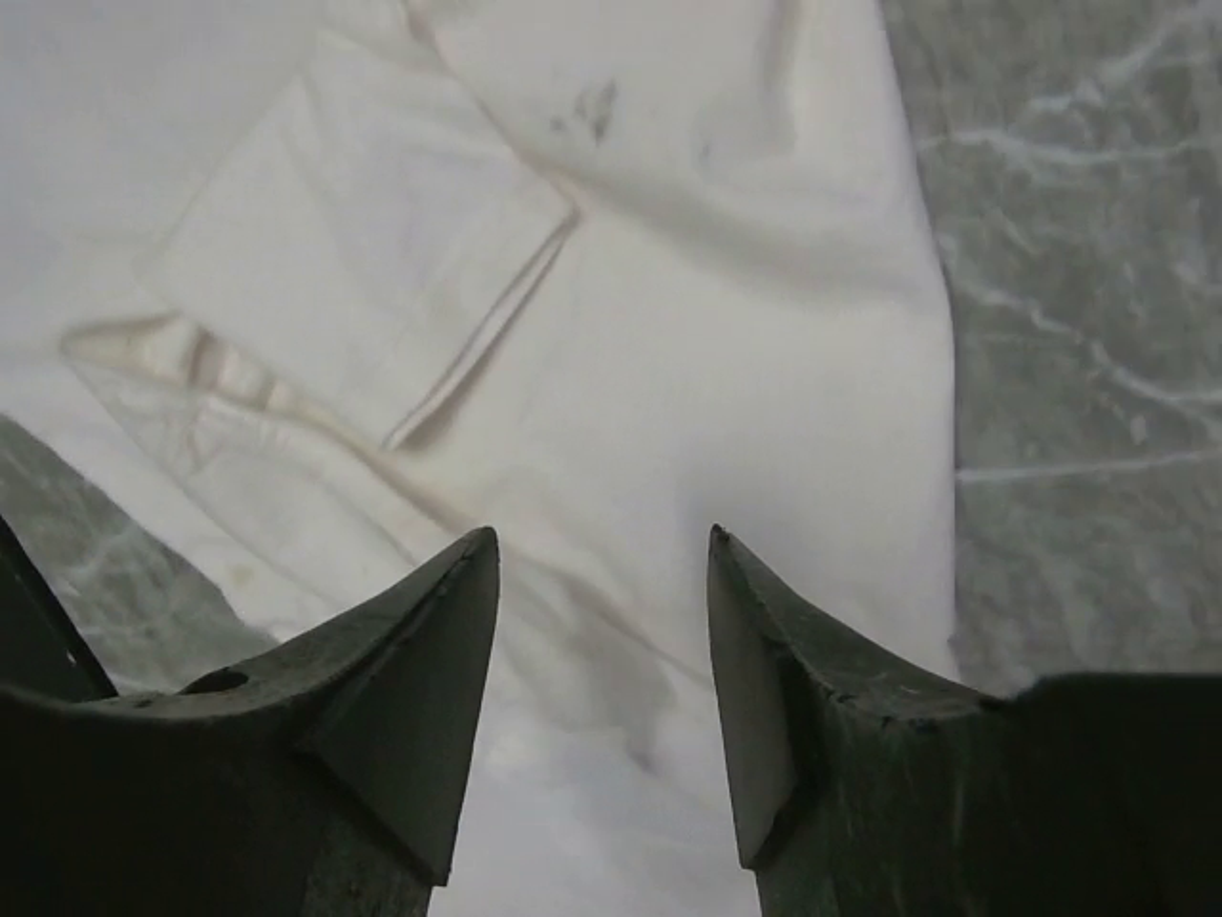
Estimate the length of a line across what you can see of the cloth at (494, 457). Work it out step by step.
Physical size ≈ 31.6 cm
Edge pixels: (65, 457), (949, 457)
Size in pixels = 949 − 65 = 884 px
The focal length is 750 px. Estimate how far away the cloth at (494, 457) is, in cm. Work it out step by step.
Distance from the camera = focal length × physical size / size in pixels = 750 × 31.6 / 884 = 26.8 cm
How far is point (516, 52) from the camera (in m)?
0.228
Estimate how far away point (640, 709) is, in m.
0.282
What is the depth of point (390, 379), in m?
0.257
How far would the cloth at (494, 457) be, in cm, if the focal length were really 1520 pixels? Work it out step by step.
Distance from the camera = focal length × physical size / size in pixels = 1520 × 31.6 / 884 = 54.3 cm
